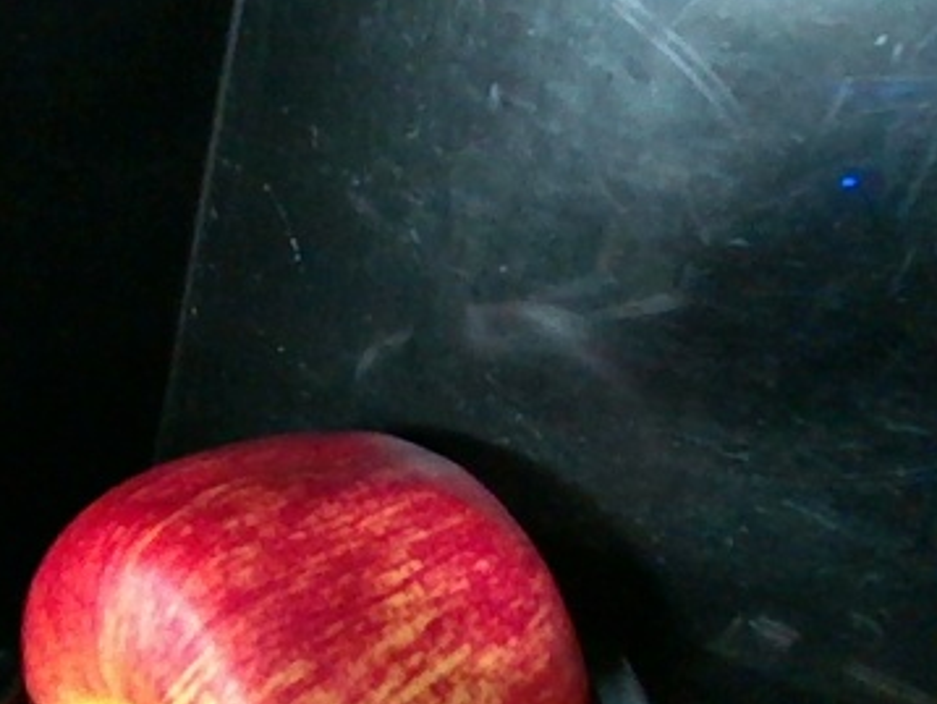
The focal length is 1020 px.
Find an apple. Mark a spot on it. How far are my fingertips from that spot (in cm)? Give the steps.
Where the fingertips would meet: at (316, 680), depth ≈ 16.4 cm
Apple: at (307, 666), depth ≈ 11.2 cm
Ahead = object depth - fingertip depth = 11.2 - 16.4 = -5.2 cm
Right of the fingertips ≈ 0.2 cm
Down from the fingertips ≈ -2.1 cm
Total distance = sqrt(ahead^2 + right^2 + down^2) = sqrt((-5.2)^2 + 0.2^2 + (-2.1)^2) = 5.6 cm
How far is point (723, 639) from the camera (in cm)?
14.8
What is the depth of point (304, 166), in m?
0.163
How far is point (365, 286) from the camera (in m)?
0.163
